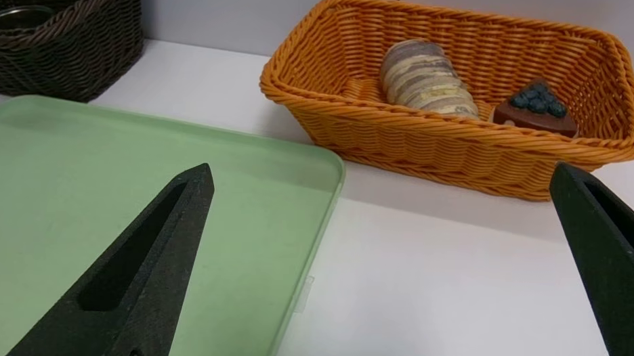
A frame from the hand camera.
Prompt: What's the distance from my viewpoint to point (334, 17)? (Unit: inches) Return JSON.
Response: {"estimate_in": 18.6}

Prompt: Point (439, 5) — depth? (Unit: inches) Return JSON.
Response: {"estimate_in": 18.0}

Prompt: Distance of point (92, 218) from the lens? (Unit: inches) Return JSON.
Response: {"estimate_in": 14.8}

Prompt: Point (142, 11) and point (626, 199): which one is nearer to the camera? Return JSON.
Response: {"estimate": "point (626, 199)"}

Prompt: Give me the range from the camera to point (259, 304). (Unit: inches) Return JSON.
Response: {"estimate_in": 12.3}

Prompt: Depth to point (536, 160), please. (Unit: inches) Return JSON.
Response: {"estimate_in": 12.6}

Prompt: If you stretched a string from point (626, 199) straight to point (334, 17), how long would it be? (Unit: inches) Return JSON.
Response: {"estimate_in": 13.1}

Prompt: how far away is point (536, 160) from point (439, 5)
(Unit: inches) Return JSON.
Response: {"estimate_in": 8.6}

